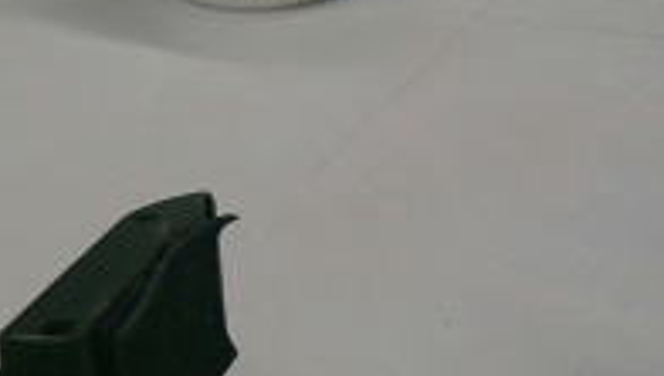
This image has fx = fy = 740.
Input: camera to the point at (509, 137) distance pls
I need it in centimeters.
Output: Somewhere near 25.0 centimeters.
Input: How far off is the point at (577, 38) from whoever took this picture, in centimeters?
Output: 29.9 centimeters.
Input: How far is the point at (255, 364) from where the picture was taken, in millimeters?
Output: About 190 millimeters from the camera.
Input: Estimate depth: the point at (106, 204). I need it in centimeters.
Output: 26.2 centimeters.
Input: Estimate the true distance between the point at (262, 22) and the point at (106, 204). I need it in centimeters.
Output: Estimated: 14.3 centimeters.
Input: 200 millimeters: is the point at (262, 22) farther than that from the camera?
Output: yes
